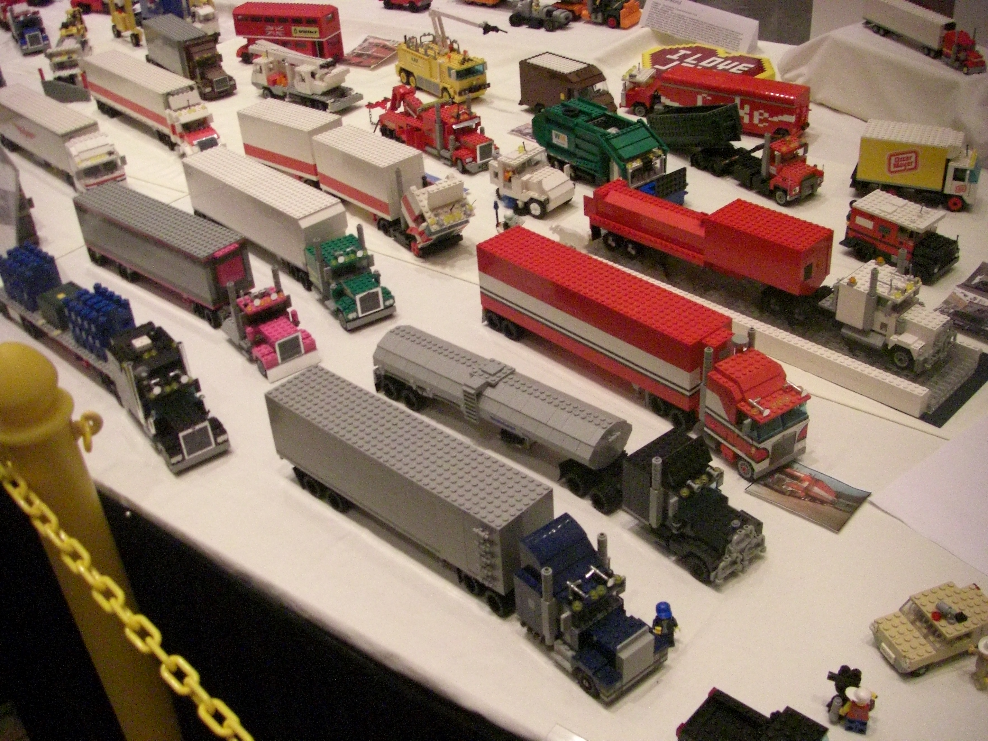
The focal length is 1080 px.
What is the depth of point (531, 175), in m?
1.468
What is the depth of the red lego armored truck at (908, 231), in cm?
133.4
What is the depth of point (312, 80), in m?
1.994
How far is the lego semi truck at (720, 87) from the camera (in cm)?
175.0
